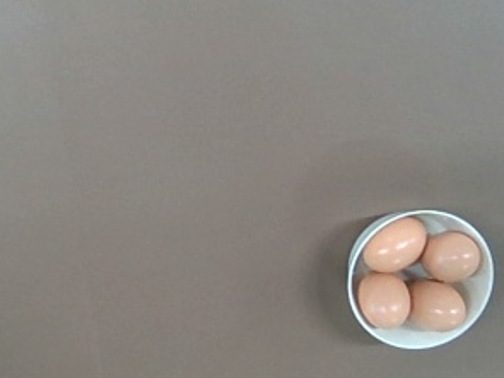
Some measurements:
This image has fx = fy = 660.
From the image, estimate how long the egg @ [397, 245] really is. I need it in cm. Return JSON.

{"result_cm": 5.6}

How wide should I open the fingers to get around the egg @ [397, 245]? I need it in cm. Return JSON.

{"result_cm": 3.5}

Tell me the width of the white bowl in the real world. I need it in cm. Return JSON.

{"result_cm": 11.6}

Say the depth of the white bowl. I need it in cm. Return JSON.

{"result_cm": 54.2}

